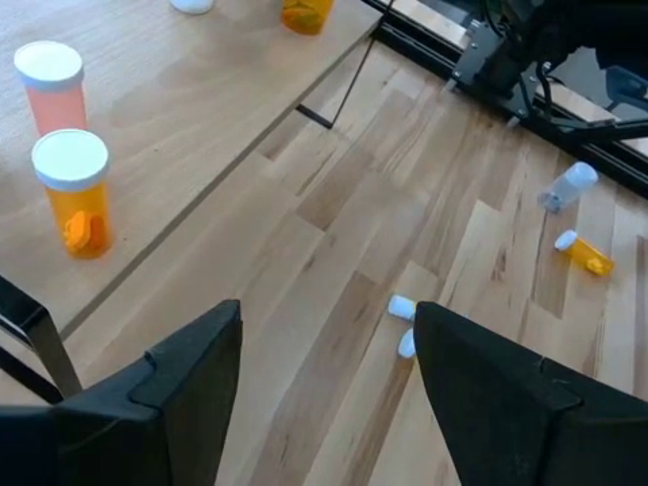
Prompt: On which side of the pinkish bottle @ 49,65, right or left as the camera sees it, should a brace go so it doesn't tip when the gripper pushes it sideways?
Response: Left

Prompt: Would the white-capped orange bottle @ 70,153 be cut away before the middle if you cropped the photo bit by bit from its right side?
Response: No

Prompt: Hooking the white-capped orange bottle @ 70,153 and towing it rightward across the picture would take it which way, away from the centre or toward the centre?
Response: Toward the centre

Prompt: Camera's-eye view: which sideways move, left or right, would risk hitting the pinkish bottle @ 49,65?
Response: Left

